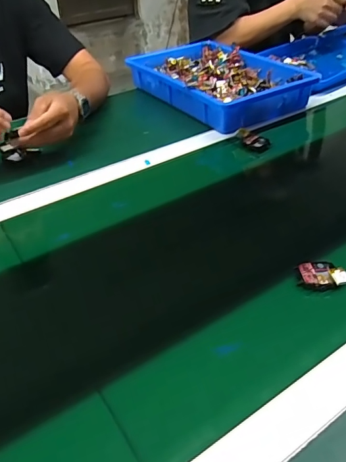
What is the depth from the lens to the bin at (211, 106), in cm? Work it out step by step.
Edge pixels: (126, 58), (298, 110)
Real size parallel to the image plane ~ 39.0 cm
Size in the image = sqrt((298 - 126)**2 + (110 - 58)**2) = 180 px
Focal length ~ 410 px
Distance = focal length * real size / size in the image = 410 * 39.0 / 180 = 88.8 cm
